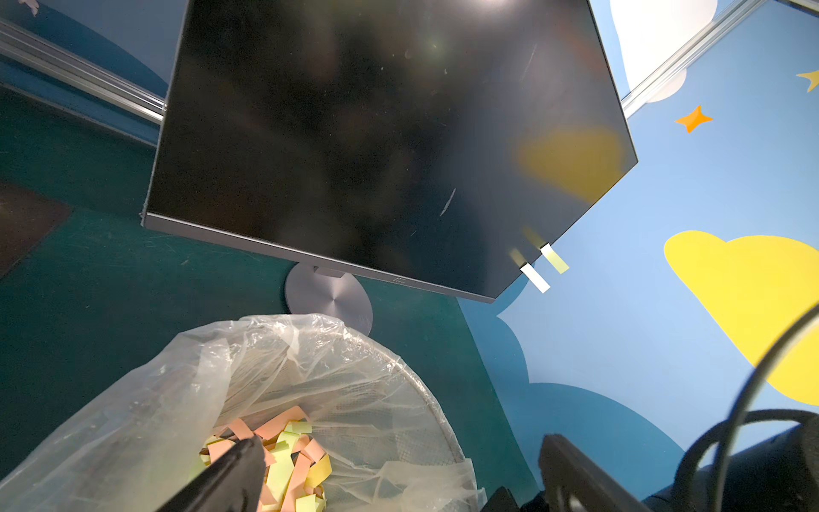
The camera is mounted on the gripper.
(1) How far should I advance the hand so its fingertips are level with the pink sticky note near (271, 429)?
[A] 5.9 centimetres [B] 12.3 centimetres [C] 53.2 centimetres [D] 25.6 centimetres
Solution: B
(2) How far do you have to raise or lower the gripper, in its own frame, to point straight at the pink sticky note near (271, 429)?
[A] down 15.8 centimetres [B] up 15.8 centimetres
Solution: A
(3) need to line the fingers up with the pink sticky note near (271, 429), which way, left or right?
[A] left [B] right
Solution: A
